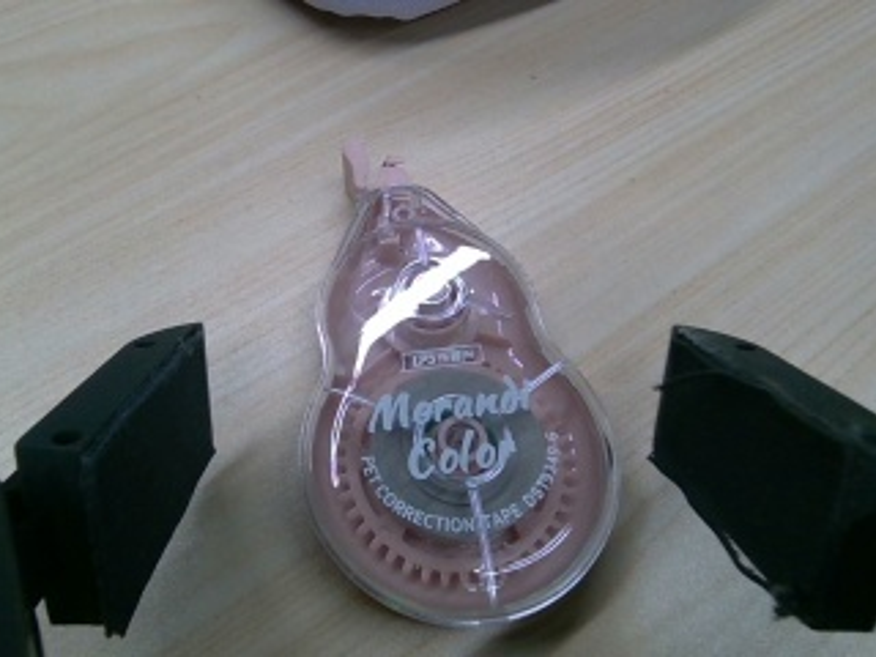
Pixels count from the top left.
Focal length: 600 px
What's the grasp width for the correction tape seen at <461, 472>?
1. 2.8cm
2. 4.7cm

2

